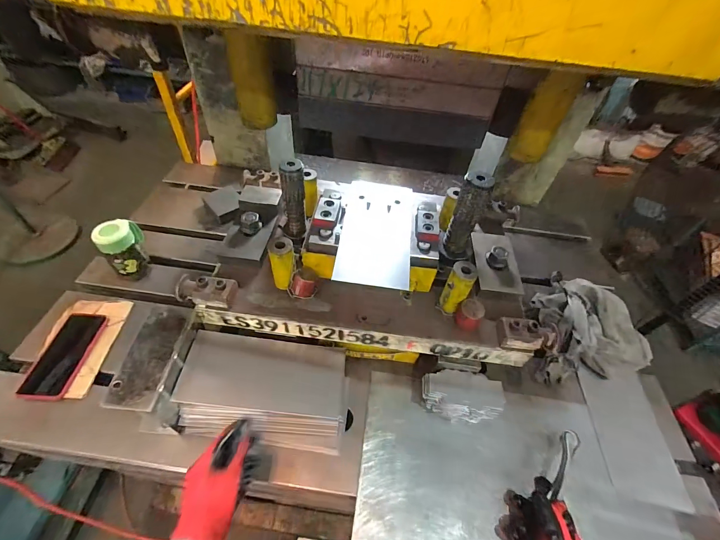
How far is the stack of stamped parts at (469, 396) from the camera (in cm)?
58.7
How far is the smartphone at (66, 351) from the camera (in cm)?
60.4
